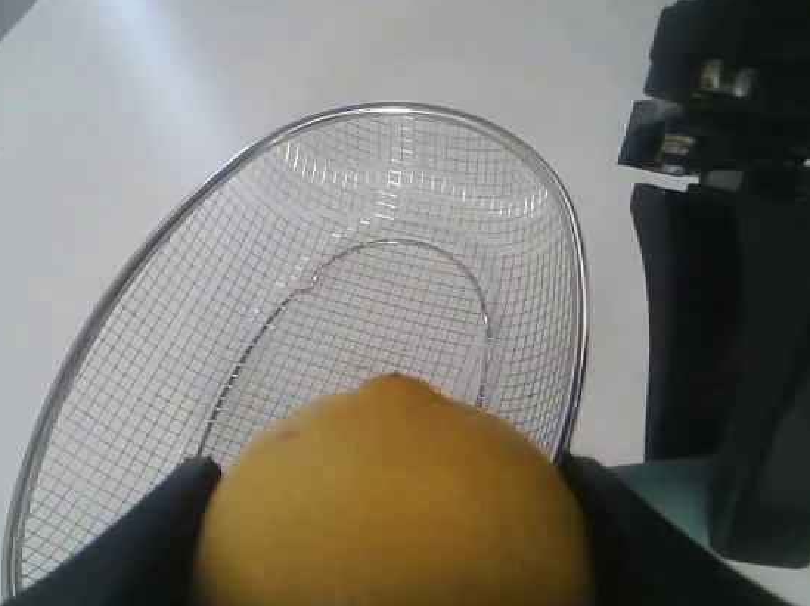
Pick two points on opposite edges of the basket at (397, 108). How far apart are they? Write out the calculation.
Actual size: about 23.3 cm
Edges: (51, 384), (583, 248)
Size in the image = sqrt((583 - 51)^2 + (384 - 248)^2) = 549 px
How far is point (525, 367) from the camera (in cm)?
33.1
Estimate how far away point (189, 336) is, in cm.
36.5
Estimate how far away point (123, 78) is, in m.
0.52
